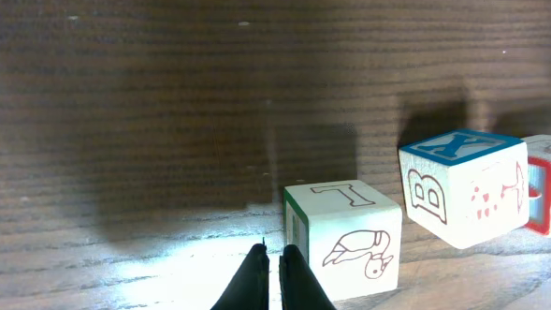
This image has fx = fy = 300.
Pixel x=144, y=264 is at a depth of 10.8 cm.
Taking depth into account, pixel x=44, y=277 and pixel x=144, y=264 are 3.2 cm apart.
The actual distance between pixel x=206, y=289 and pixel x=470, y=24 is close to 14.4 cm.
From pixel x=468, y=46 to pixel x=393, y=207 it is 7.6 cm.
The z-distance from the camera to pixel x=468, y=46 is 11.9 cm.
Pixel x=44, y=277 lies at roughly 10.1 cm from the camera.
